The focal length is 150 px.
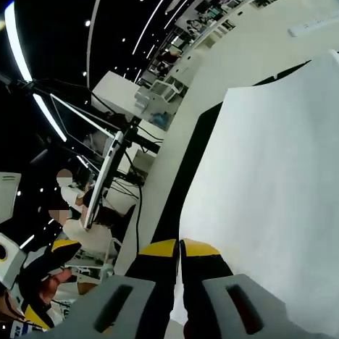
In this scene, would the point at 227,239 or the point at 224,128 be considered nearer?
the point at 227,239

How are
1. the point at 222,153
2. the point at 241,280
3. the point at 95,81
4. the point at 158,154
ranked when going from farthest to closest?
the point at 95,81 > the point at 158,154 > the point at 222,153 > the point at 241,280

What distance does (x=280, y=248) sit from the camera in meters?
0.065

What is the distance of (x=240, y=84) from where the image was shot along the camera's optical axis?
201 mm

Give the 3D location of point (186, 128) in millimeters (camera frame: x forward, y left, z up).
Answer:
(321, -36, 89)

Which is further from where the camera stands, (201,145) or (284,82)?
(201,145)

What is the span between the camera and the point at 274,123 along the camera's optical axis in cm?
11.2

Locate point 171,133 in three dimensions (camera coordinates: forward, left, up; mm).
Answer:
(411, -5, 100)

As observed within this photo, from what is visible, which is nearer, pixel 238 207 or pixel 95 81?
pixel 238 207

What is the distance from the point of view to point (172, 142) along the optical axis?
365mm

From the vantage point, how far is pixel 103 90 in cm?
375.0

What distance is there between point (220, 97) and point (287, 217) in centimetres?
23.7

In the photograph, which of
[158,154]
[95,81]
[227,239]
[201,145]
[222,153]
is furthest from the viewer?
[95,81]

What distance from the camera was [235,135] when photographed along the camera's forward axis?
159 mm

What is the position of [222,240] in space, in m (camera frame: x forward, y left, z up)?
(0.110, -0.043, -0.058)

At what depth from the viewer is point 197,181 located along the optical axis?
7.41 inches

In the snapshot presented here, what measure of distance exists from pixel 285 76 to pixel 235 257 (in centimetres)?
19.4

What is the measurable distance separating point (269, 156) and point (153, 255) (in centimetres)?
11.4

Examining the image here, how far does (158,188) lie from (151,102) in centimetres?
358.1

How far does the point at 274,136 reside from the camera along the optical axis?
0.108 metres

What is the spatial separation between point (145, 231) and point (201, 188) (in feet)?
0.480

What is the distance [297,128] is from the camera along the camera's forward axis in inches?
3.38

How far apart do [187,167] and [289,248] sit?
18.1cm
